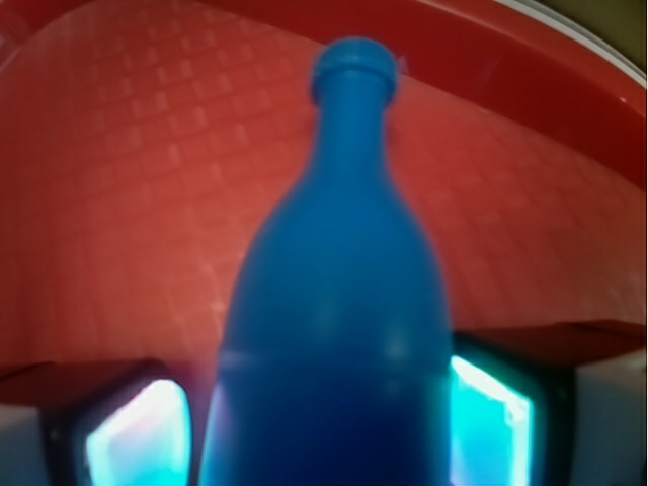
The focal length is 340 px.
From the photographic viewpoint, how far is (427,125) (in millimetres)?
85

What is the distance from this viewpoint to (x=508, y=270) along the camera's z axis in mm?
78

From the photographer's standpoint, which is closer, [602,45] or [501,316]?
[501,316]

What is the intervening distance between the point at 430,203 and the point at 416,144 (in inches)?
0.62

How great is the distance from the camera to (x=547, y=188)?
8.3 cm

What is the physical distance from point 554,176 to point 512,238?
0.022 m

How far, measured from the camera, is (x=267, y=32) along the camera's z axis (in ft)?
0.296

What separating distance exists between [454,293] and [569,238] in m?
0.035

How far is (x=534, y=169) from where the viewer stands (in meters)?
0.084

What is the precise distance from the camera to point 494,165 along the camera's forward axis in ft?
0.274

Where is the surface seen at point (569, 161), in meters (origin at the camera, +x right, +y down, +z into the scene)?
(0.070, -0.023, 0.085)

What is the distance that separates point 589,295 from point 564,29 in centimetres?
9.0

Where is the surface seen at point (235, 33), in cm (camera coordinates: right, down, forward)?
(-2.0, -5.9, 9.0)

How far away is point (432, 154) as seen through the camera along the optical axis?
8.3 cm

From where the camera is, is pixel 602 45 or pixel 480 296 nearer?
pixel 480 296

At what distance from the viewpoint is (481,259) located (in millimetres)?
78

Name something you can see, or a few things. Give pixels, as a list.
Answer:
- blue bottle (333, 334)
